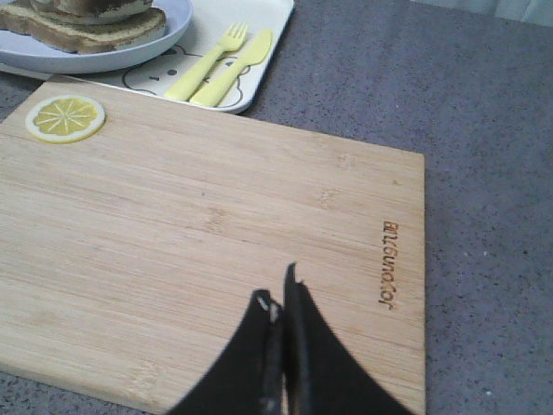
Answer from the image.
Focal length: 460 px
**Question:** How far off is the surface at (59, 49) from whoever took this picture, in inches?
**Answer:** 17.2

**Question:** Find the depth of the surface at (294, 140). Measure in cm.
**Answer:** 37.3

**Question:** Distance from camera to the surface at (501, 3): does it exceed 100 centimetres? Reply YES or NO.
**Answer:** NO

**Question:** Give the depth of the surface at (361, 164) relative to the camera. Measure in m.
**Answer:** 0.362

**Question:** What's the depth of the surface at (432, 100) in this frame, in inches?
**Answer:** 18.5

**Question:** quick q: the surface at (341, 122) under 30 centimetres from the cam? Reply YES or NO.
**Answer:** NO

